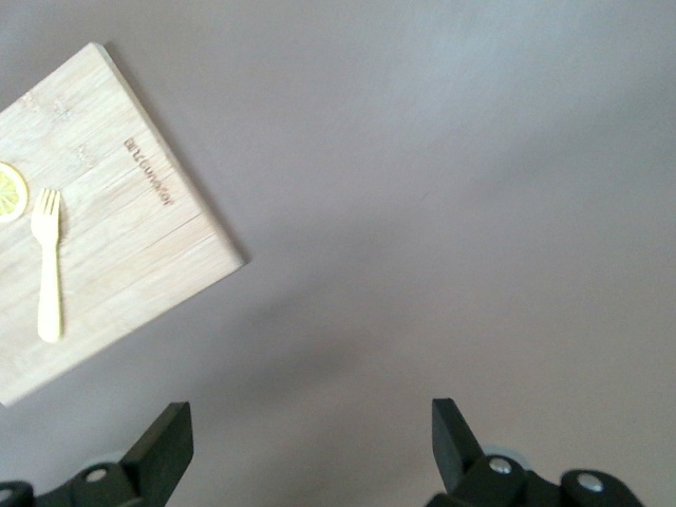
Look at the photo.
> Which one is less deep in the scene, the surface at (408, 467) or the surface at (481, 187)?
the surface at (481, 187)
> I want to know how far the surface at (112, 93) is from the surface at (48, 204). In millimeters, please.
approximately 127 millimeters
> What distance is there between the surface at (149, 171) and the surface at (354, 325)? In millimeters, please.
approximately 246 millimeters
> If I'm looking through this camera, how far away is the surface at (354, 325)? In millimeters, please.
approximately 415 millimeters
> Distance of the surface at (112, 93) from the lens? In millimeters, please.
approximately 365 millimeters
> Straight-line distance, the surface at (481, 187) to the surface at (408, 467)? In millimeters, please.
approximately 308 millimeters
